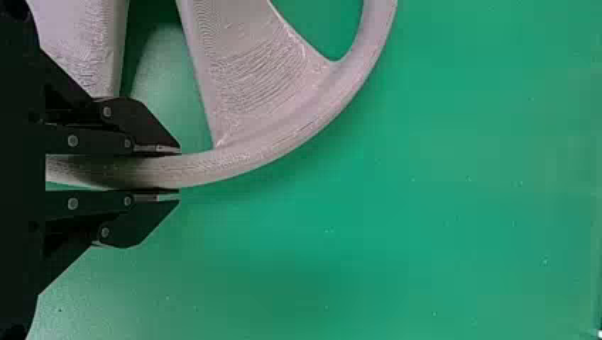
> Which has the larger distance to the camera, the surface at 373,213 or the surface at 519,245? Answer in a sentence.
Given the surface at 373,213 and the surface at 519,245, the farther one from the lens is the surface at 519,245.
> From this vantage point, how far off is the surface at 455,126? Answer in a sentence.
From where the picture was taken, the surface at 455,126 is about 10.2 inches away.
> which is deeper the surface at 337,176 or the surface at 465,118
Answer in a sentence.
From the camera's viewpoint, the farther of the surface at 337,176 and the surface at 465,118 is the surface at 465,118.
